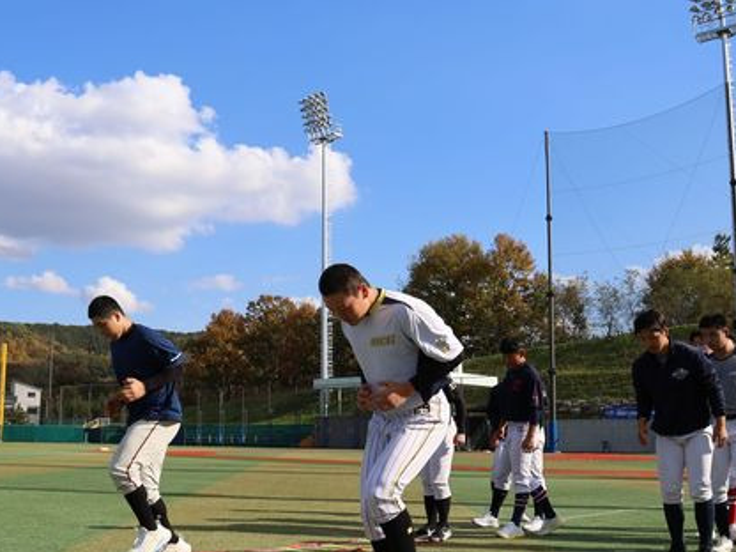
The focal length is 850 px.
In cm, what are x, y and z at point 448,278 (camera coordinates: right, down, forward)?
(727, 29, 7712)

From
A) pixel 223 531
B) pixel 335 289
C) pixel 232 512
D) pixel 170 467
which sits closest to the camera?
pixel 335 289

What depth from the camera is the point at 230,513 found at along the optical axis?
10.2 metres

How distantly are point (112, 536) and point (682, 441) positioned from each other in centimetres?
519

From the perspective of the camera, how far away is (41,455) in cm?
2731

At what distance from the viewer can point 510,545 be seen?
25.4ft

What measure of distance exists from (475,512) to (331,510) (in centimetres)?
186

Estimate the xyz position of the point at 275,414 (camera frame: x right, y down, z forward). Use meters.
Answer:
(-7.28, 10.89, 65.63)

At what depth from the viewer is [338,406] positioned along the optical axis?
188 ft

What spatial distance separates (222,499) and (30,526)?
3.86m

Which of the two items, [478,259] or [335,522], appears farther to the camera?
[478,259]

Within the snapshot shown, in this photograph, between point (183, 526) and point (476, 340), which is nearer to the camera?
point (183, 526)

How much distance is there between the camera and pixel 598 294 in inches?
3075

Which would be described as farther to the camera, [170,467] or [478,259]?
[478,259]

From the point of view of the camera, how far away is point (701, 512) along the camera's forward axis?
6740 millimetres

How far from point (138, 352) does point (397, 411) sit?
2.66 meters

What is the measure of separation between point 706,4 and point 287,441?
35936 millimetres

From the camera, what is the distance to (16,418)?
2945 inches

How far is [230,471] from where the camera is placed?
774 inches

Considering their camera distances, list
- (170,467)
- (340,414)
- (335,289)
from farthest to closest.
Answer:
1. (340,414)
2. (170,467)
3. (335,289)

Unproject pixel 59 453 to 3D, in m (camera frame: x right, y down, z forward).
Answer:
(-10.96, 6.32, 29.45)

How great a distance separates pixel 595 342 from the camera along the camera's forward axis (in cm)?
7029

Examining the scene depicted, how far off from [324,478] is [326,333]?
3949cm
